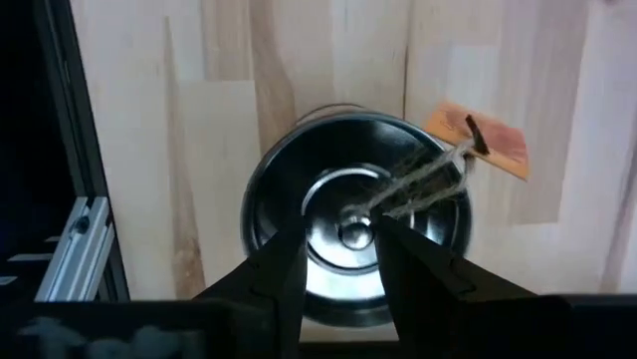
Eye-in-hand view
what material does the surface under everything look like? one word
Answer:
Wood
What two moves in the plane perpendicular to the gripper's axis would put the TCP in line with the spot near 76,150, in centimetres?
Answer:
left: 14.9 / up: 0.6
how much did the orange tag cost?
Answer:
Can't tell the tag's price from this photo.
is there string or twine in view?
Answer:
Yes, there's a frayed piece of twine near the gripper fingers.
